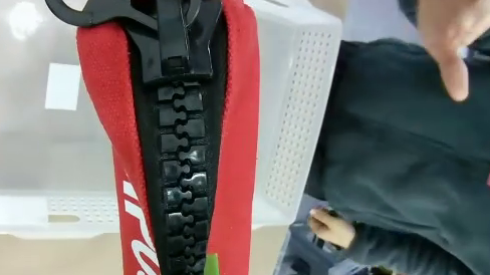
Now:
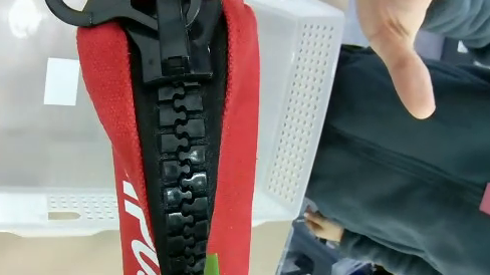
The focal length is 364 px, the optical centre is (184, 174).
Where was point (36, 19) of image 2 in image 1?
[37, 22]
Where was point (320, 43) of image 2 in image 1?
[318, 50]
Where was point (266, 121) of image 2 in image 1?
[264, 127]
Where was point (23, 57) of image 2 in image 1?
[25, 62]
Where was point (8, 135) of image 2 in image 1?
[9, 139]
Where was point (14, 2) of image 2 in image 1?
[16, 6]
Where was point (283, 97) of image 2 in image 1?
[281, 103]
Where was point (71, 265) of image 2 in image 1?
[70, 267]
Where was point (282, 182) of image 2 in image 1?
[279, 186]
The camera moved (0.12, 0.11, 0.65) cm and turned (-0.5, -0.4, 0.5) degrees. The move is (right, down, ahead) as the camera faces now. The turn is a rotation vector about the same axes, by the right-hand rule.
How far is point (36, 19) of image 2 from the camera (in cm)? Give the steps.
Match in image 1: (37, 22)
Lens distortion: too large to triangulate
Estimated depth ≈ 33.4 cm
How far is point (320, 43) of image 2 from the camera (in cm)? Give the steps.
Match in image 1: (318, 50)
Lens distortion: too large to triangulate
Estimated depth ≈ 43.7 cm
